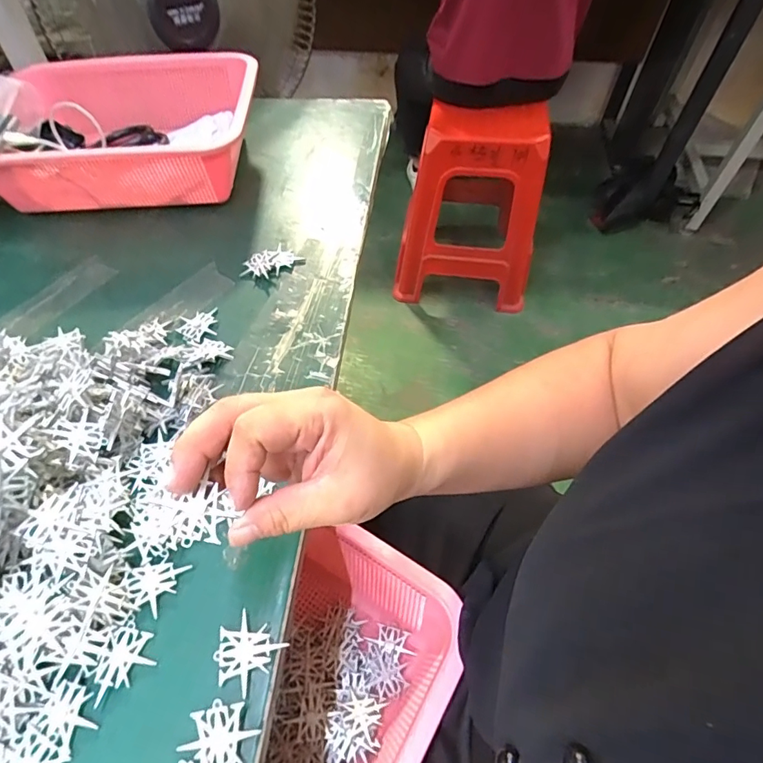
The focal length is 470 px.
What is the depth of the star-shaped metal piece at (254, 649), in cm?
26.5
